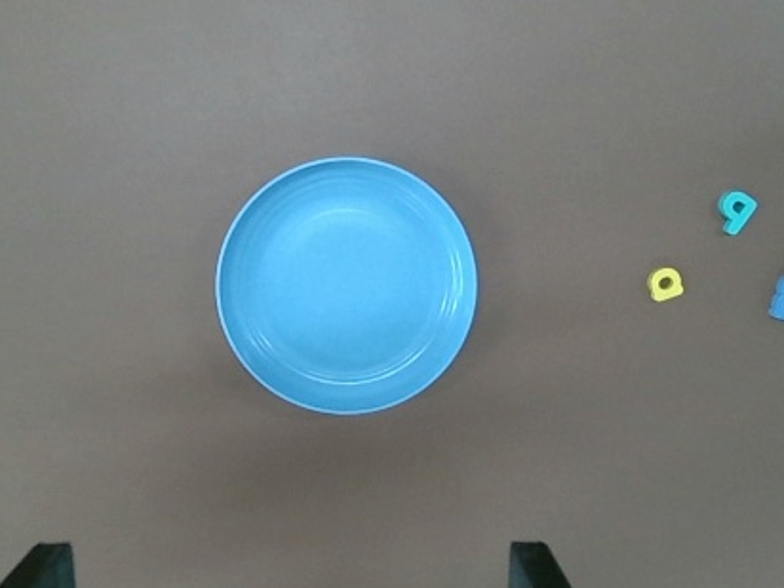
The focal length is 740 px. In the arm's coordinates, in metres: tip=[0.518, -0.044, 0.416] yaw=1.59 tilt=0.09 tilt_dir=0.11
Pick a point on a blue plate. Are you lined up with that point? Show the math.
Blue plate: at (347, 286)
Where the gripper would land: (323, 266)
Gap right in the image ≈ 0.019 m
Gap up in the image ≈ -0.015 m
Image right, in the arm's axes = (cos(yaw), sin(yaw)) = (cos(1.59), sin(1.59)) = (-0.019, 1.000)
Image up, in the arm's axes = (-sin(yaw), cos(yaw)) = (-1.000, -0.019)
Move = gap right × image right + gap up × image up = 0.019 × (-0.019, 1.000) + (-0.015) × (-1.000, -0.019) = (0.015, 0.019) m
Target = tip + move = (0.518, -0.044) + (0.015, 0.019) = (0.533, -0.025) m
Length of the move = √(0.015² + 0.019²) = 0.024 m
Lined up (within 0.02 m)? 0.024 ≥ 0.02, so no
